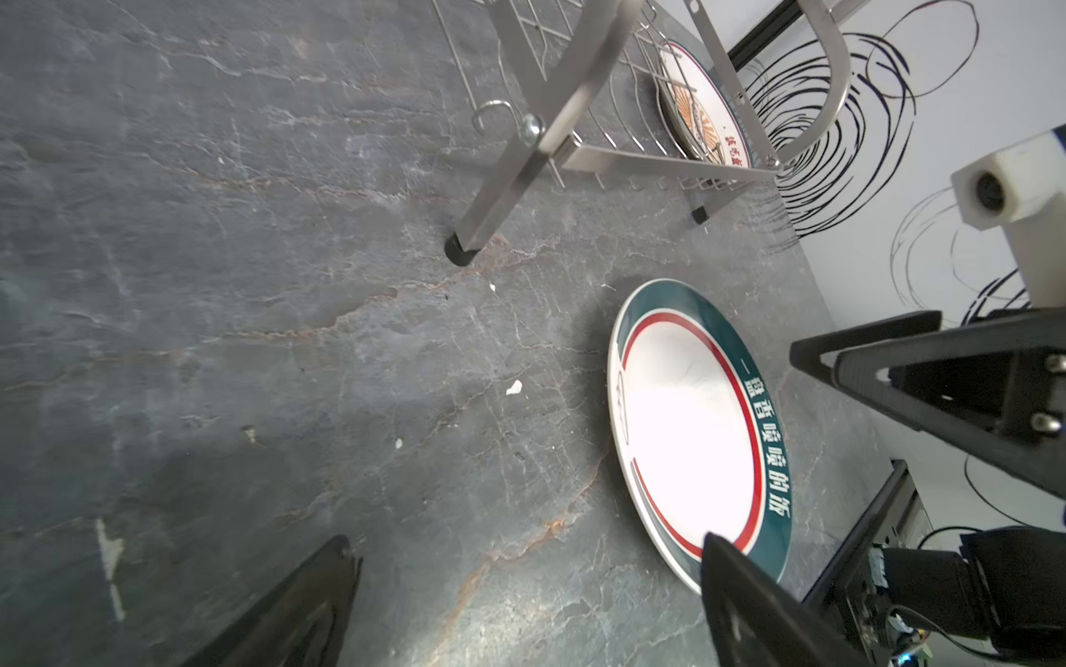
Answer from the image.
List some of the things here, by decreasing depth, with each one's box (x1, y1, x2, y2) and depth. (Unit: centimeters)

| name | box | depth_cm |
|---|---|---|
| white plate | [659, 42, 751, 167] | 49.7 |
| white plate | [608, 279, 792, 592] | 28.0 |

